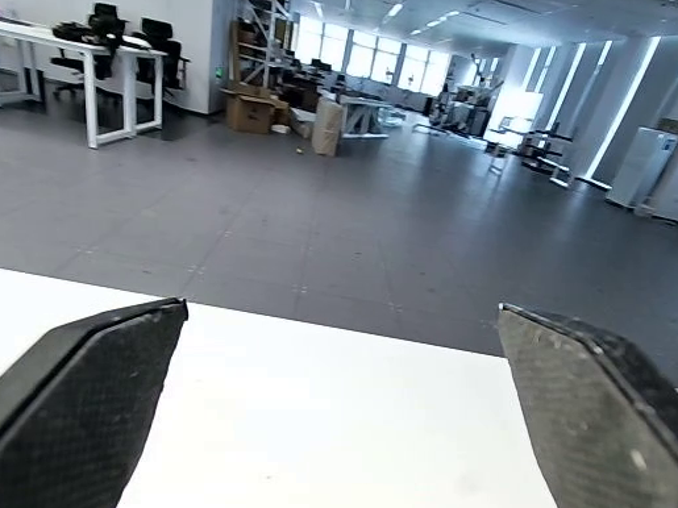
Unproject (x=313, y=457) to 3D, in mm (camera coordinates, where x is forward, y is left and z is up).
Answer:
(250, 16, -133)

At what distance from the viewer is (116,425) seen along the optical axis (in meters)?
0.07

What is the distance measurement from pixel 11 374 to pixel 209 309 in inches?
12.68

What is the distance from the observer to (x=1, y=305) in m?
0.32

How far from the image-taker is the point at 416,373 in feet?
1.14

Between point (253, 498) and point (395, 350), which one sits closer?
point (253, 498)

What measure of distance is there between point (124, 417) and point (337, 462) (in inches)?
8.32

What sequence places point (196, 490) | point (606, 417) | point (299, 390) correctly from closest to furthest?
point (606, 417) < point (196, 490) < point (299, 390)

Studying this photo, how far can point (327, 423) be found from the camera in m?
0.28

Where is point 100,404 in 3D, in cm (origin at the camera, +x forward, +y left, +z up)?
(6.5, 3.9, -2.5)

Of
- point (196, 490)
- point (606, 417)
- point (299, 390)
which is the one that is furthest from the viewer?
point (299, 390)

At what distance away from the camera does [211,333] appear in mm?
341

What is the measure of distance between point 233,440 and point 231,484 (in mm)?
32

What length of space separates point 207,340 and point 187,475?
0.415ft

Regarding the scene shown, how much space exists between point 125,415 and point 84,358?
0.02 meters

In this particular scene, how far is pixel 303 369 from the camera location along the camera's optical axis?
0.32 metres

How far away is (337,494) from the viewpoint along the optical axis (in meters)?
0.23

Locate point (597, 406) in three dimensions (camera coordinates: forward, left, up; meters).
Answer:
(0.058, -0.040, -0.023)

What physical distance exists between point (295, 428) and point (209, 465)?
60 millimetres

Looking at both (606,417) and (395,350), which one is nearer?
(606,417)

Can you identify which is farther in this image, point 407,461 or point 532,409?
point 407,461

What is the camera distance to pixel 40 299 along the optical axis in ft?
1.10

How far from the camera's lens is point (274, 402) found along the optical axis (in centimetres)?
28.6
